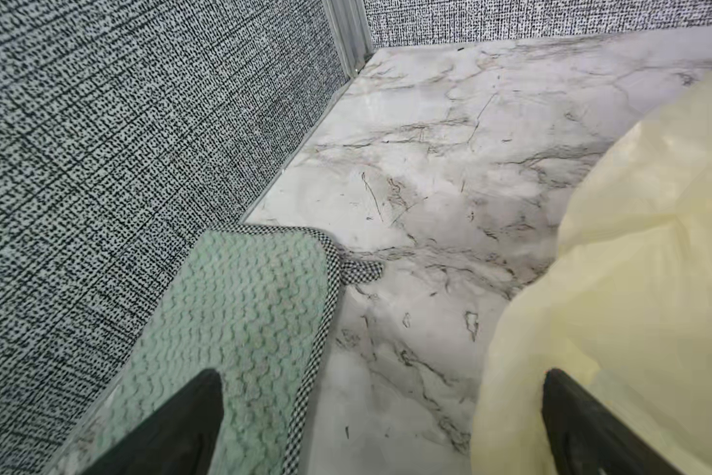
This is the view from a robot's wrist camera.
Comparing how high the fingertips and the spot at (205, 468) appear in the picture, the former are higher.
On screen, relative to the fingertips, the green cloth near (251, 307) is higher.
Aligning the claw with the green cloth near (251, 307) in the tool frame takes 77 mm left and 60 mm down.
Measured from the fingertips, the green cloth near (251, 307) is 133 mm away.
